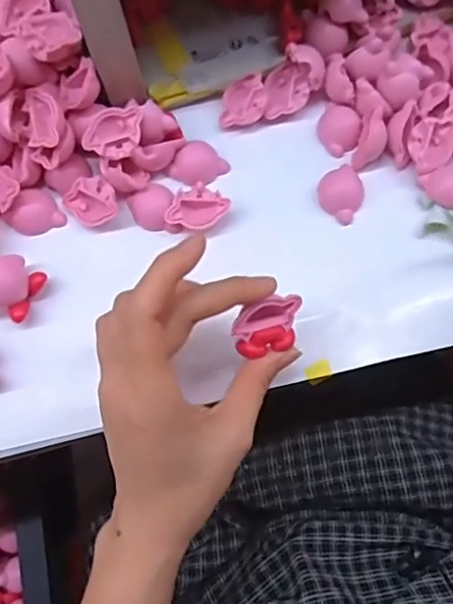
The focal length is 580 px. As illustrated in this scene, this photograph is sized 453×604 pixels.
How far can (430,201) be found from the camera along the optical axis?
34.8 centimetres

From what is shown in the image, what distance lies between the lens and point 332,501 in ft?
1.31

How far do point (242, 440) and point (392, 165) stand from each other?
0.20m

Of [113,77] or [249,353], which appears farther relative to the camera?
[113,77]

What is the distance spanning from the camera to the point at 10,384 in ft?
1.11

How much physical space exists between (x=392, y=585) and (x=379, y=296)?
0.18m

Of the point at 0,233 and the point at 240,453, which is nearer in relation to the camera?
the point at 240,453

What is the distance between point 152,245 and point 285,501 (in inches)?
8.05

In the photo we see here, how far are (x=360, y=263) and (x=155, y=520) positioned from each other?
20.9cm

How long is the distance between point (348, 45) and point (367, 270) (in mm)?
145

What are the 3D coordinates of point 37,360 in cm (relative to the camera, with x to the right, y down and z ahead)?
(-11.1, 3.5, 34.6)

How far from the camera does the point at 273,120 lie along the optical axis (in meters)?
0.37

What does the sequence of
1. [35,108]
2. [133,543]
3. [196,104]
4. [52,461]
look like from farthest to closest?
[52,461] → [196,104] → [35,108] → [133,543]

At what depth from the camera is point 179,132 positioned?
0.37 m

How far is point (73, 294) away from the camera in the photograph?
1.165ft

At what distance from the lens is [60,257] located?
0.36 meters

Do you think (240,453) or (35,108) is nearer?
(240,453)

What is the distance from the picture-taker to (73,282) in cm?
35.5

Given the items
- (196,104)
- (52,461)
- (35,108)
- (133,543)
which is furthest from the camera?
(52,461)

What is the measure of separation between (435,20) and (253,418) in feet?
0.95

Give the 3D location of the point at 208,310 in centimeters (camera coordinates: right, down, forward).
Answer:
(-0.8, 0.4, 26.7)

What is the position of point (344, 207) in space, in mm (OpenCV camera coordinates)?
(73, -58, 353)

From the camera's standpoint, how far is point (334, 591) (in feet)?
1.08
